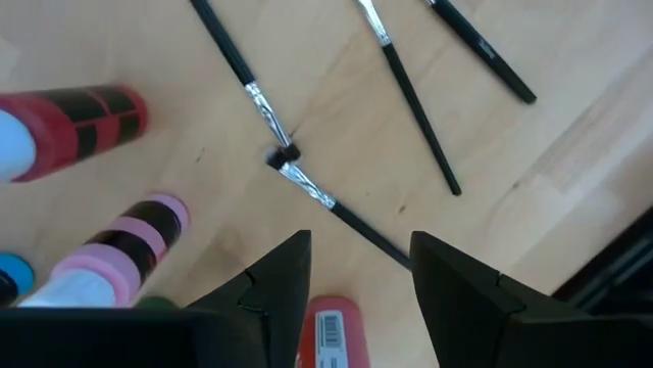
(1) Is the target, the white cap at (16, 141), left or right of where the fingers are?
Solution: left
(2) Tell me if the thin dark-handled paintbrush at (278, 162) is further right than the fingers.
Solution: No.
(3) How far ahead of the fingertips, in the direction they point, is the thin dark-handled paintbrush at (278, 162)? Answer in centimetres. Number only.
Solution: 10.4
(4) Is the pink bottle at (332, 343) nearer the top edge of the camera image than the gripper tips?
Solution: No.
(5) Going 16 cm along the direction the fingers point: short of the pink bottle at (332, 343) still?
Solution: No.
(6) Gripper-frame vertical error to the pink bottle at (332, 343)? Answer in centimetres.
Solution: 10.9 down
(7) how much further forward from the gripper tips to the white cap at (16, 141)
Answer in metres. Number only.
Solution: 0.018
